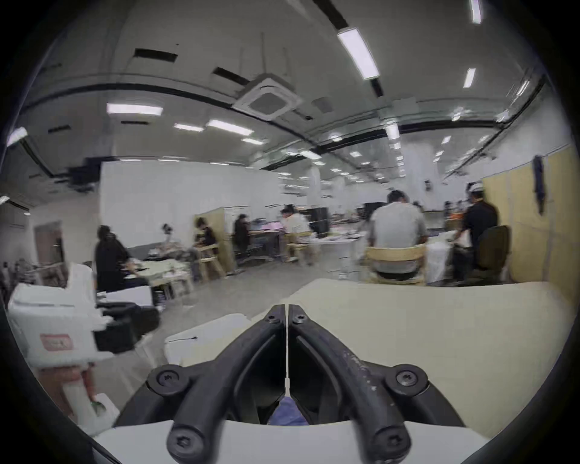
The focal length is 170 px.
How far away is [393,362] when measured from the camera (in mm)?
410
